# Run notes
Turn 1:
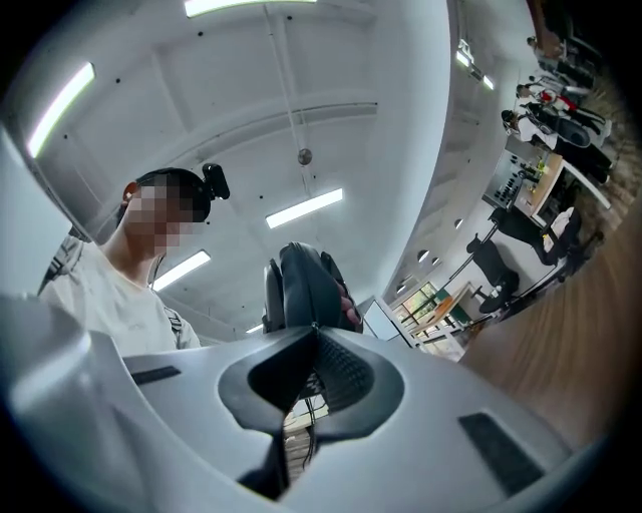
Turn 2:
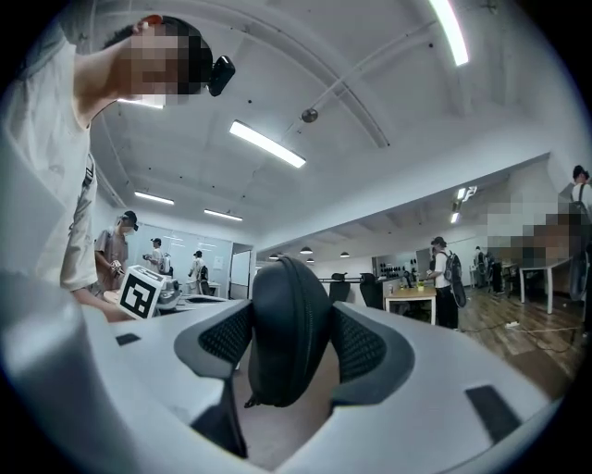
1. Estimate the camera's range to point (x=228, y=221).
Approx. 5.2 m.
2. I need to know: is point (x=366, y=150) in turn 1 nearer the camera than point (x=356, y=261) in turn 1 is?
Yes.
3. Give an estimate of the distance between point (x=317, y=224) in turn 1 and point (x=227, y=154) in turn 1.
Approx. 2.3 m.
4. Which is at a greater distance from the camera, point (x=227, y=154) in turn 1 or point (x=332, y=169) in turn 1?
Point (x=332, y=169) in turn 1.
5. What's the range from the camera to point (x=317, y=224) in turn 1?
Approx. 3.5 m.
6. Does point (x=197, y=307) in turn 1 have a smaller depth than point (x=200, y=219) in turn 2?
Yes.
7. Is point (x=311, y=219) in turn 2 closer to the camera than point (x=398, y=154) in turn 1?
No.
